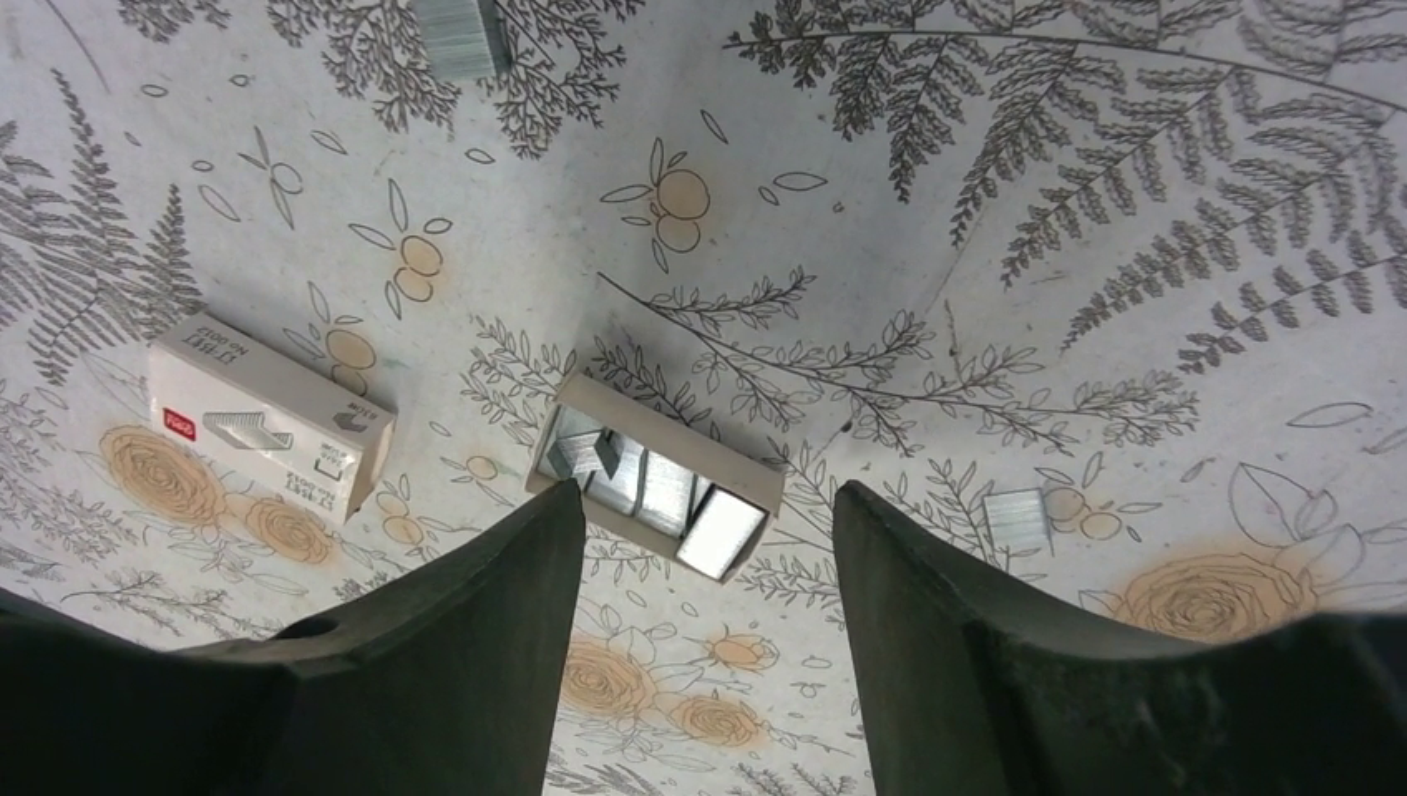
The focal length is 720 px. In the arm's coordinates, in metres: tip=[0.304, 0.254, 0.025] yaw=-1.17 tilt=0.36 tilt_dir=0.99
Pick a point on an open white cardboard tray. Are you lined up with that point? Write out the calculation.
Open white cardboard tray: pixel (656, 478)
Where the gripper would land: (717, 460)
Gap right in the picture ≈ -0.015 m
Gap up in the picture ≈ -0.007 m
Picture right, in the arm's axes = (cos(yaw), sin(yaw)) = (cos(-1.17), sin(-1.17)) = (0.390, -0.921)
Picture up, in the arm's axes = (-sin(yaw), cos(yaw)) = (0.921, 0.390)
Move = gap right × picture right + gap up × picture up = -0.015 × (0.390, -0.921) + (-0.007) × (0.921, 0.390) = (-0.012, 0.011) m
New position = tip + move = (0.304, 0.254) + (-0.012, 0.011) = (0.292, 0.265) m
Distance to move = √((-0.012)² + 0.011²) = 0.016 m
Lined up (within 0.02 m)? 0.016 < 0.02, so yes
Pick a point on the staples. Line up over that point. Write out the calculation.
Staples: pixel (1017, 519)
Where the gripper would land: (717, 460)
Gap right in the picture ≈ 0.068 m
Gap up in the picture ≈ -0.015 m
Picture right, in the arm's axes = (cos(yaw), sin(yaw)) = (cos(-1.17), sin(-1.17)) = (0.390, -0.921)
Picture up, in the arm's axes = (-sin(yaw), cos(yaw)) = (0.921, 0.390)
Move = gap right × picture right + gap up × picture up = 0.068 × (0.390, -0.921) + (-0.015) × (0.921, 0.390) = (0.013, -0.068) m
New position = tip + move = (0.304, 0.254) + (0.013, -0.068) = (0.317, 0.186) m
Distance to move = √(0.013² + (-0.068)²) = 0.069 m
Already lined up (within 0.02 m)? 0.069 ≥ 0.02, so no
